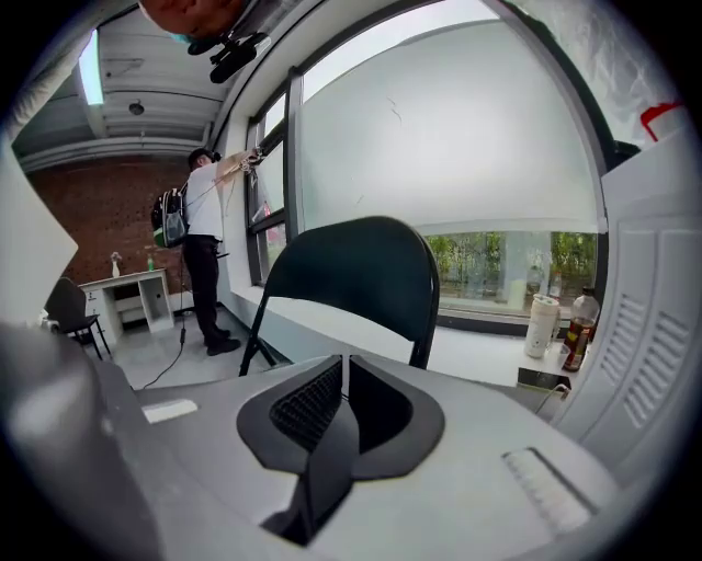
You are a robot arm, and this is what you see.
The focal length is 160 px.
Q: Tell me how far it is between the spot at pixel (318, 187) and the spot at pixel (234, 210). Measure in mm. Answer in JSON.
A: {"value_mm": 1176}
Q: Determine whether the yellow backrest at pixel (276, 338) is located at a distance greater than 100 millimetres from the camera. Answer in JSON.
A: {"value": null}
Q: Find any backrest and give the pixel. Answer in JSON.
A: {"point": [352, 270]}
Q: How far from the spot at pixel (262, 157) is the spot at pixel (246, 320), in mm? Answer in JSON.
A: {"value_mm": 1633}
